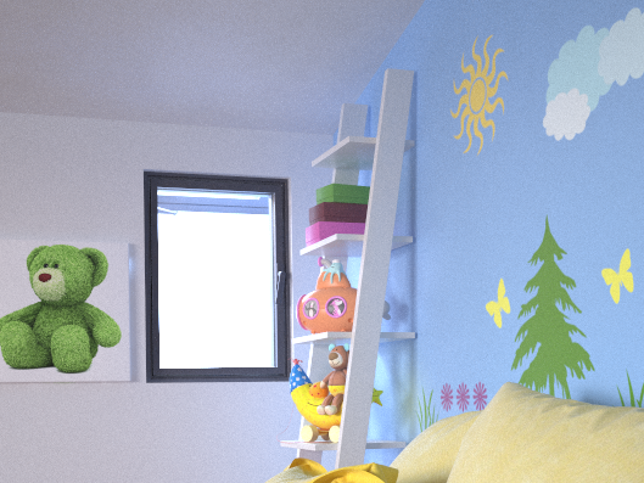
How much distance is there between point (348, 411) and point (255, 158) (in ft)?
3.66

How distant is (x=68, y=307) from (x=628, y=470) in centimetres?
220

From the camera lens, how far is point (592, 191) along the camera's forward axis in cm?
220

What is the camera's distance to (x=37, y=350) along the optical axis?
3.34 m

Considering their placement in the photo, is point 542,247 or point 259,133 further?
point 259,133

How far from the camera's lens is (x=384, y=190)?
3.00 meters

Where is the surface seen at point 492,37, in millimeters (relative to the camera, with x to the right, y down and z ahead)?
(409, -484, 2657)

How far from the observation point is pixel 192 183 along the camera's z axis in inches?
143

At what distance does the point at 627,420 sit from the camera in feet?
5.48

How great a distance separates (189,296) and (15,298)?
1.84 feet

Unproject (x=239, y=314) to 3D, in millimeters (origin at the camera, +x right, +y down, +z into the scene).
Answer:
(-279, 247, 3637)

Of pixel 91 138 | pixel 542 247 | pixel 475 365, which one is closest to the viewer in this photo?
pixel 542 247

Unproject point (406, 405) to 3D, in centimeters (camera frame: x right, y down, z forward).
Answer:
(24, 47, 307)

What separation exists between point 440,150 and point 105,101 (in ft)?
3.68

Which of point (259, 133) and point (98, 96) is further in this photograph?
point (259, 133)

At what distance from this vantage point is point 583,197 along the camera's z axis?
2228 millimetres

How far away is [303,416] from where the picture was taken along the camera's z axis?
10.1 feet

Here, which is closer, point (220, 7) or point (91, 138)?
point (220, 7)

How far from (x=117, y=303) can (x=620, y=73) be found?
1866mm

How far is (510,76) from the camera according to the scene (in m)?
2.56

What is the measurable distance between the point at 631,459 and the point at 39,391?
2.20 metres

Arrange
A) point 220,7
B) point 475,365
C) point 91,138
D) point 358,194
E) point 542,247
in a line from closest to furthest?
point 542,247 < point 475,365 < point 220,7 < point 358,194 < point 91,138

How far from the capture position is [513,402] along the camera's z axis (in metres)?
1.92
